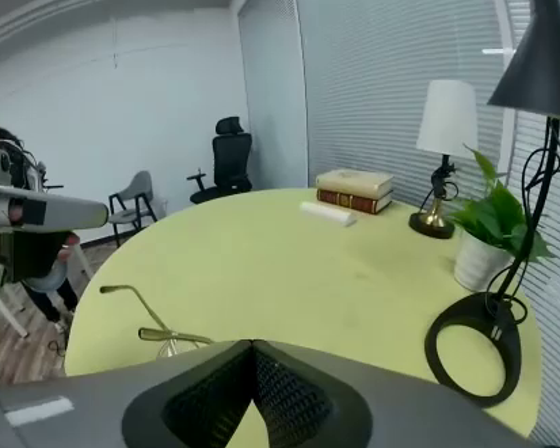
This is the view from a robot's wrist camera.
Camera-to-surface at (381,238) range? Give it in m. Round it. ~0.5m.
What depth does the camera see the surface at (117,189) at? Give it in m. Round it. ~1.9m.
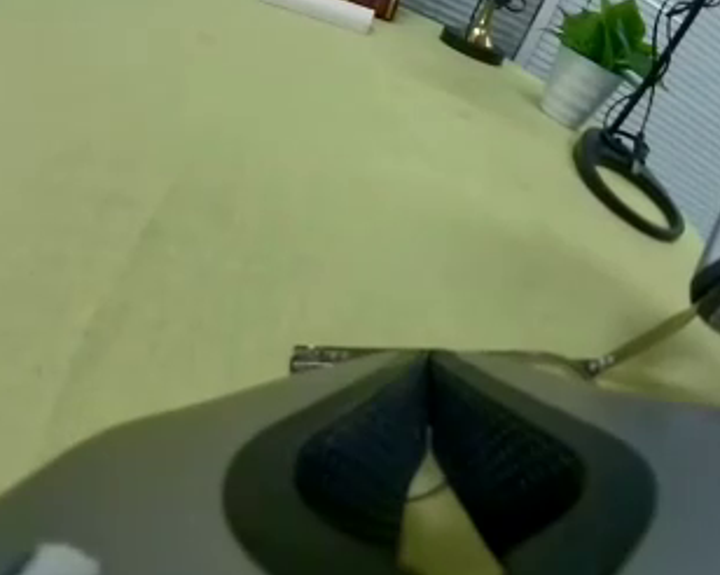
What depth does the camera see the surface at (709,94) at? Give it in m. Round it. ~0.5m.
